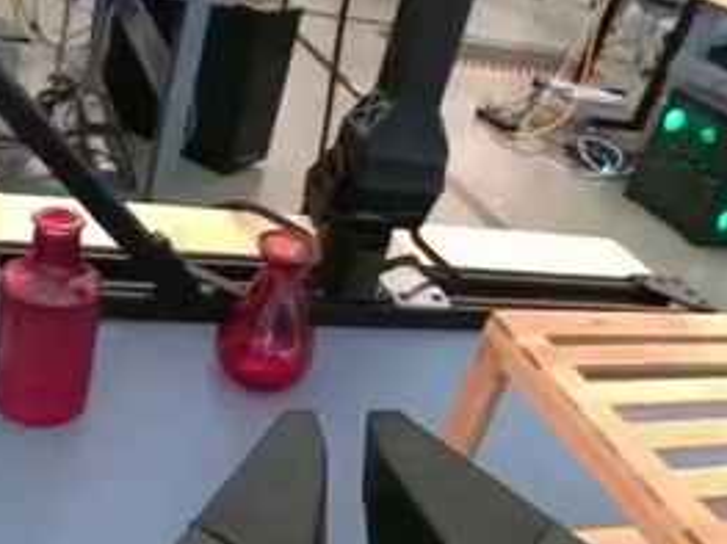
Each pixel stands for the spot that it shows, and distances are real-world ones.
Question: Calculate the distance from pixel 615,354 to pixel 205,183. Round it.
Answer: About 220 cm.

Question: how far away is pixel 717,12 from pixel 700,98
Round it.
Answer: They're about 53 cm apart.

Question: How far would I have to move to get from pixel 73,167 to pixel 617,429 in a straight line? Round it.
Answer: Estimated: 37 cm.

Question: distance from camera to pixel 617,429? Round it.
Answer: I'd say 37 cm.

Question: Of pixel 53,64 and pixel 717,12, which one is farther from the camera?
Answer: That would be pixel 717,12.

